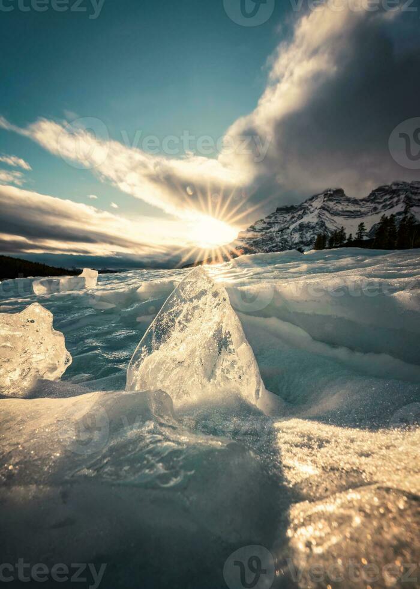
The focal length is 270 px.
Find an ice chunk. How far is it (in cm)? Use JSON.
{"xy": [195, 346], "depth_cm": 63.2}
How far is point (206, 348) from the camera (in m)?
0.64
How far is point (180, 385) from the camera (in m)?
0.59
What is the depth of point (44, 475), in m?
0.32
